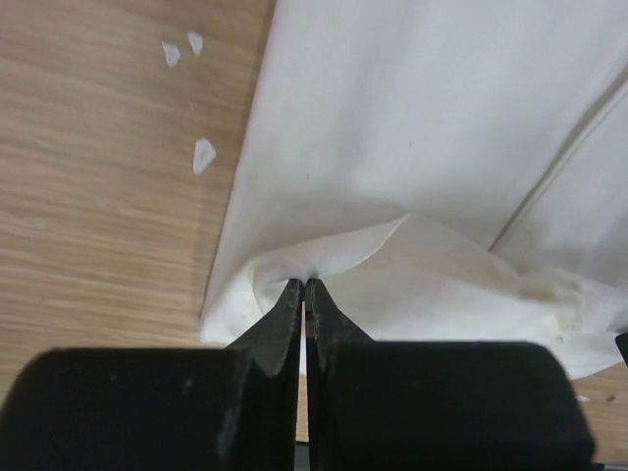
Relative to the point at [476, 121], the point at [390, 276] is further back by 35 millimetres.
From where the picture was taken, the point at [470, 102] is about 162 millimetres away.
Looking through the camera, the point at [312, 289] is about 128 millimetres away.
